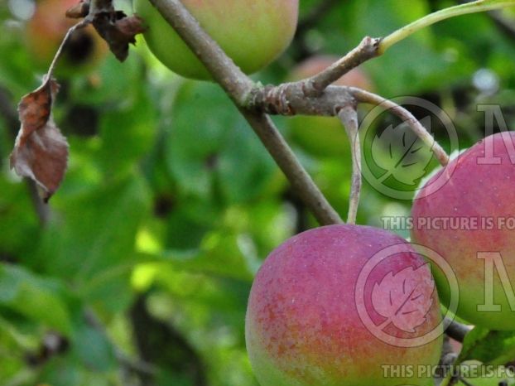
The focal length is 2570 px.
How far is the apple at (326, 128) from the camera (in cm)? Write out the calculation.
Edge pixels: (331, 55), (331, 157)
Physical span ~ 4.3 cm
Span in the image = 157 - 55 = 102 px
Depth = focal length * physical span / span in the image = 2570 * 4.3 / 102 = 108.3 cm
